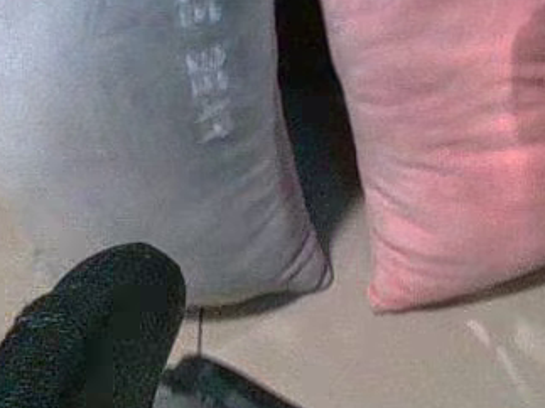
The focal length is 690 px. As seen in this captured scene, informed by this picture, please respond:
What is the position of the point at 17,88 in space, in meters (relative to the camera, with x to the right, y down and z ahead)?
(-0.146, -0.066, 0.414)

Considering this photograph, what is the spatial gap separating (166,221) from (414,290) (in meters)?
0.232

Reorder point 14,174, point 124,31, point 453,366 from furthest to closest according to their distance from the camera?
point 453,366, point 14,174, point 124,31

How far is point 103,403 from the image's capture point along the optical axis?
2.93 inches

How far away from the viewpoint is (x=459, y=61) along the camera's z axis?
42.4 cm

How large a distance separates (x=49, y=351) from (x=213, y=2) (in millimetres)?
318

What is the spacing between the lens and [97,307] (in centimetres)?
8.0

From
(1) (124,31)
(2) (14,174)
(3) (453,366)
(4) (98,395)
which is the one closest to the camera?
(4) (98,395)

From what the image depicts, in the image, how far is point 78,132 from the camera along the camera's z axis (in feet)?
1.381

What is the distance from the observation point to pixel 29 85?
16.10 inches

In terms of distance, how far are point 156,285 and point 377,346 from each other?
0.504 metres

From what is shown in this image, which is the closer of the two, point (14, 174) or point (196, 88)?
point (196, 88)

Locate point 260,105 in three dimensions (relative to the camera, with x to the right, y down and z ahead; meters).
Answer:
(-0.006, -0.060, 0.429)

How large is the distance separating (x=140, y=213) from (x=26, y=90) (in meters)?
0.105

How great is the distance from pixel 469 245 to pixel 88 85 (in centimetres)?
31.2

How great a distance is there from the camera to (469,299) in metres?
0.582

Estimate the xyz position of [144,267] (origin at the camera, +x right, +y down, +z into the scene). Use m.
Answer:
(-0.017, 0.009, 0.095)

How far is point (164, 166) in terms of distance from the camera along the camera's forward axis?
0.433m

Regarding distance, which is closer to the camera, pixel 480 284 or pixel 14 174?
pixel 14 174

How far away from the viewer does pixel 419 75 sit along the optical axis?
0.435 meters

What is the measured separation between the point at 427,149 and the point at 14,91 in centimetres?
26.7

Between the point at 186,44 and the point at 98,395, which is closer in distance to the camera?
the point at 98,395

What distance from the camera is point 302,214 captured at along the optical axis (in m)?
0.537
